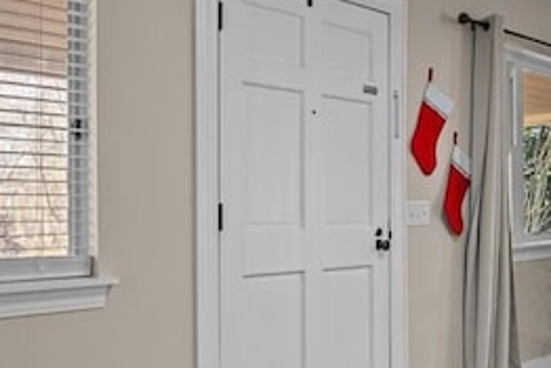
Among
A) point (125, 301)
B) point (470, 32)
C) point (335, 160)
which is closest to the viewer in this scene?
point (125, 301)

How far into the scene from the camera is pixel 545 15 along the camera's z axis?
13.1 ft

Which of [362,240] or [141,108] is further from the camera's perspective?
[362,240]

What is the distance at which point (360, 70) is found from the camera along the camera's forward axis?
306cm

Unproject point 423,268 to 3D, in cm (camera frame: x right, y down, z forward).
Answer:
(80, 45, 330)

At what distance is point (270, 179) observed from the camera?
2779mm

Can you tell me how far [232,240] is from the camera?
2644mm

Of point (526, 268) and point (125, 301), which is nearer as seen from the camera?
point (125, 301)

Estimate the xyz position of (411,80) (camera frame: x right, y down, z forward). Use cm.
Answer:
(72, -53, 325)

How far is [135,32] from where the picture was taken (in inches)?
94.7

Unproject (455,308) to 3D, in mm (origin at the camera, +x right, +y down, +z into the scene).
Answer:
(1012, 694, 3415)

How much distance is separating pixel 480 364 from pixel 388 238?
0.91 m

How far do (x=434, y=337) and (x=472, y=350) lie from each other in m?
0.25

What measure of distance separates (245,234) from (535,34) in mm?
2473

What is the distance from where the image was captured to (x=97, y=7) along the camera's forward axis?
2.33 meters

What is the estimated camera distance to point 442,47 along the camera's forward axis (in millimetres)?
3400

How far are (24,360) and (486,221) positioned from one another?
7.57ft

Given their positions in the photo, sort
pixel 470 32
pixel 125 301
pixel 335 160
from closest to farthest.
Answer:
pixel 125 301 < pixel 335 160 < pixel 470 32

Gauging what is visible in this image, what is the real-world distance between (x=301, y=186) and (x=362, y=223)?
0.41m

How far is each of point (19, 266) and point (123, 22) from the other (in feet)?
2.99

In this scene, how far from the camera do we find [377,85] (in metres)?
3.12

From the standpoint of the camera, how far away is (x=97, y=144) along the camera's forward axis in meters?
2.31

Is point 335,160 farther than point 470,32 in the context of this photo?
No
